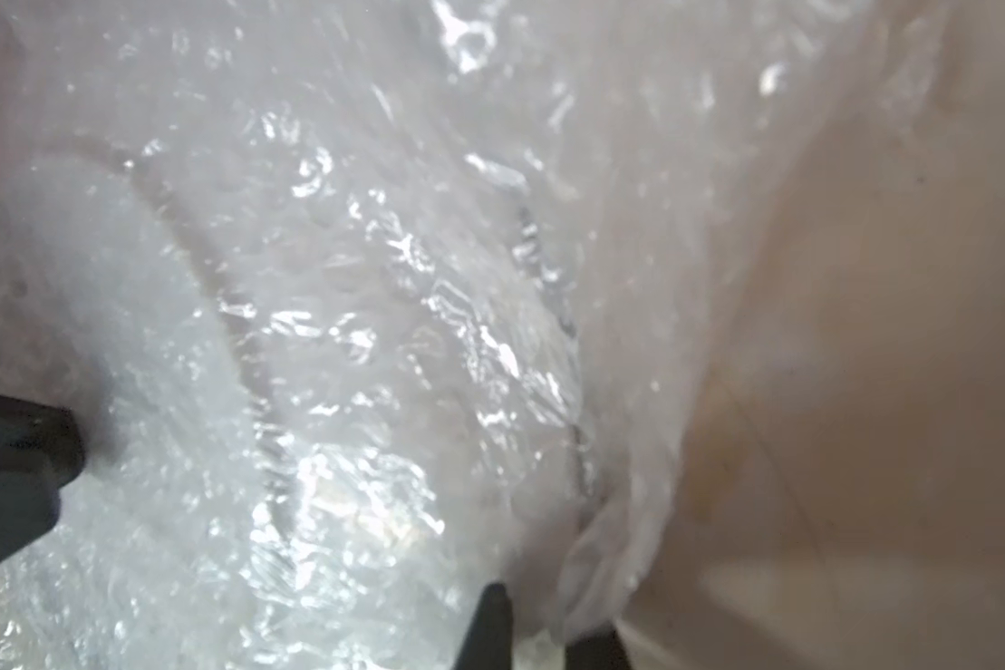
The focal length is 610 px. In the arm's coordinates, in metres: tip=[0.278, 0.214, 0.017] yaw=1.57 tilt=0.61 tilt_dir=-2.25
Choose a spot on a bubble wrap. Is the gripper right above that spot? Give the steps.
Bubble wrap: pixel (258, 99)
Where the gripper would land: (545, 602)
Error right in the picture ≈ -0.042 m
Error up in the picture ≈ 0.076 m
Picture right, in the arm's axes = (cos(yaw), sin(yaw)) = (cos(1.57), sin(1.57)) = (0.001, 1.000)
Picture up, in the arm's axes = (-sin(yaw), cos(yaw)) = (-1.000, 0.001)
Move = error right · picture right + error up · picture up = -0.042 · (0.001, 1.000) + 0.076 · (-1.000, 0.001) = (-0.076, -0.042) m
Target = tip + move = (0.278, 0.214) + (-0.076, -0.042) = (0.202, 0.172) m
Distance to move = √((-0.076)² + (-0.042)²) = 0.087 m
Lined up (within 0.02 m)? 0.087 ≥ 0.02, so no
